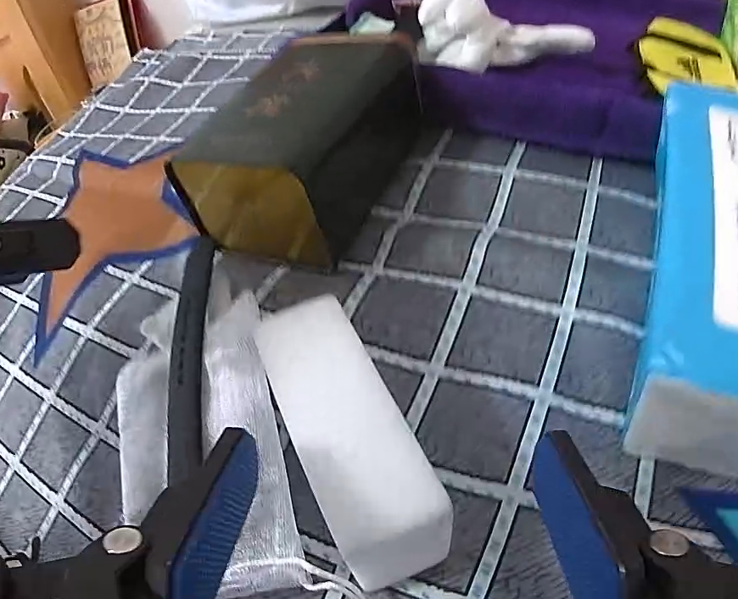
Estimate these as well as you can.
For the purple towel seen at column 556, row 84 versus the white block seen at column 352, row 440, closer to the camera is the white block.
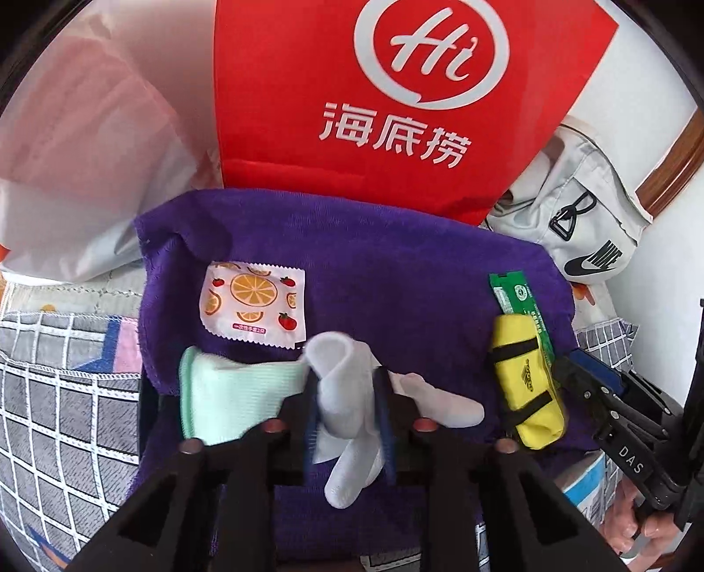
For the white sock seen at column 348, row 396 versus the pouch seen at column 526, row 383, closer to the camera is the white sock.
